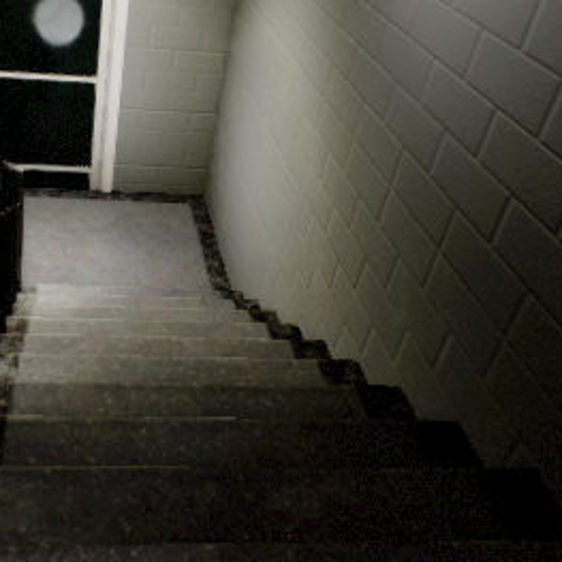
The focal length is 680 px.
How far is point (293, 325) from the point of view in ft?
11.7

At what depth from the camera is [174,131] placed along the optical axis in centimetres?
532

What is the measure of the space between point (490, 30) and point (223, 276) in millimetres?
3095

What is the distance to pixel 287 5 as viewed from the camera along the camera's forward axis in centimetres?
376

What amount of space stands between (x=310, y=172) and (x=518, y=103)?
1.51 m

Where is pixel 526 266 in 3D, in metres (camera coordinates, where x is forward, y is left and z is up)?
(1.98, -0.61, 0.06)

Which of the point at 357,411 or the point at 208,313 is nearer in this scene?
the point at 357,411

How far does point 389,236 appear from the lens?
105 inches

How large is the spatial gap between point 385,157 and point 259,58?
6.16 ft

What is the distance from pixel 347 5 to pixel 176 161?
2743 mm

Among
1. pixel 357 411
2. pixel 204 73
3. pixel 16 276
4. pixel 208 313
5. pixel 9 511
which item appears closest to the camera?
pixel 9 511

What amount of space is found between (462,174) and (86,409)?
54.4 inches

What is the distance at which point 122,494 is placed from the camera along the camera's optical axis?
1.58m

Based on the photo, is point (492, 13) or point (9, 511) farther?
point (492, 13)

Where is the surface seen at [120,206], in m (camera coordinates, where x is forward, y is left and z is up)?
(5.36, 1.31, 0.62)

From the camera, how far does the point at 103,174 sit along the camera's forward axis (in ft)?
17.6

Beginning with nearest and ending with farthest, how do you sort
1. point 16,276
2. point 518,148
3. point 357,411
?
point 518,148
point 357,411
point 16,276

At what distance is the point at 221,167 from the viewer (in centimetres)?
517

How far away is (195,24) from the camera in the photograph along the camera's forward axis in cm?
482

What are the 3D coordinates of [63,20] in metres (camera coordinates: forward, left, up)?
(4.70, 1.62, 1.95)

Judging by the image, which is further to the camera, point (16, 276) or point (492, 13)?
point (16, 276)

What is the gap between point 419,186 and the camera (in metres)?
2.47

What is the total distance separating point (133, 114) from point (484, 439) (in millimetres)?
3834
